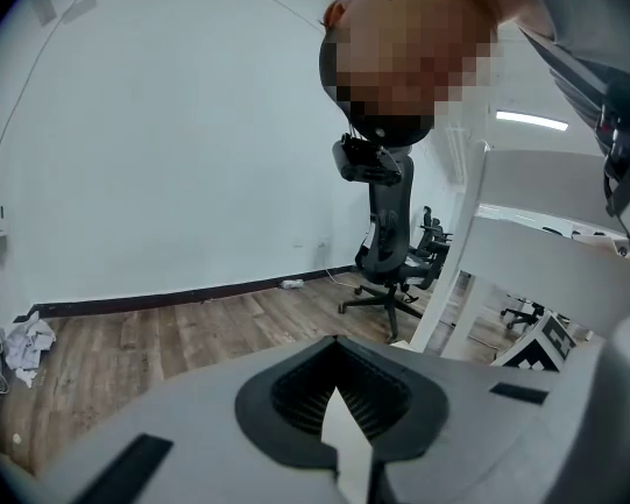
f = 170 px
If I'm looking through this camera, how far away is the surface at (333, 106) (centimeters)? Answer in JSON. Answer: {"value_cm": 112}
distance from camera to the surface at (290, 183) (centimeters)? Answer in JSON. Answer: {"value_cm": 113}
Nearer to camera: the surface at (423, 210), or the surface at (223, 174)? Answer in JSON. Answer: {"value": "surface at (223, 174)"}
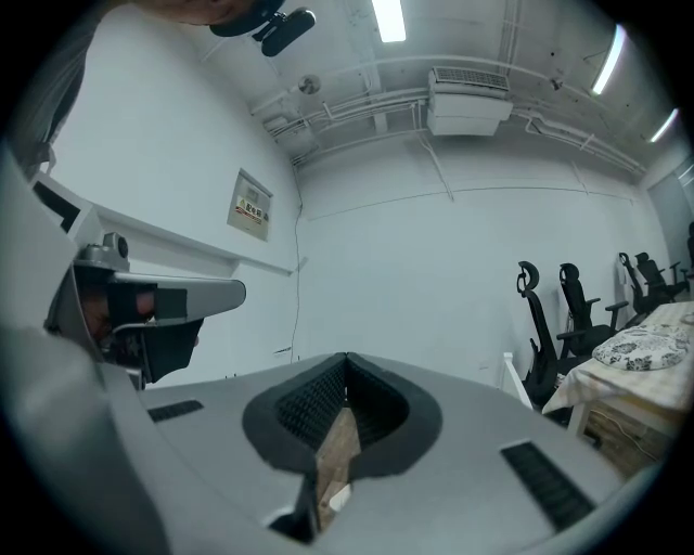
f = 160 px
If I'm looking through this camera, how far away is the surface at (479, 347) (centimeters)? Answer in JSON. Answer: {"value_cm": 111}
distance from camera to the surface at (407, 164) (centimeters)? Answer in JSON. Answer: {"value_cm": 155}
Nearer to camera: the surface at (325, 175), or the surface at (255, 250)? Answer in JSON. Answer: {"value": "surface at (255, 250)"}
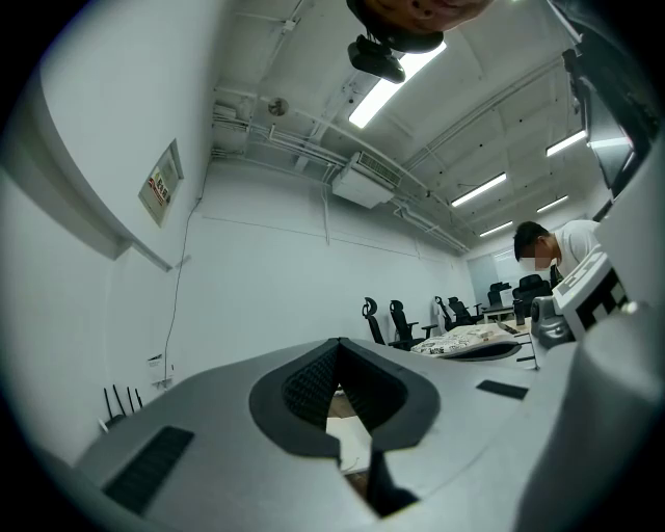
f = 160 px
If I'm looking through this camera, how far away is the surface at (329, 249) (centimeters)? Answer in JSON. Answer: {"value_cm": 211}
distance from camera to the surface at (464, 296) (centimeters)? Answer in JSON. Answer: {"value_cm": 447}
Nearer to camera: the surface at (223, 180), or the surface at (381, 135)? Answer in JSON. Answer: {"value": "surface at (223, 180)"}
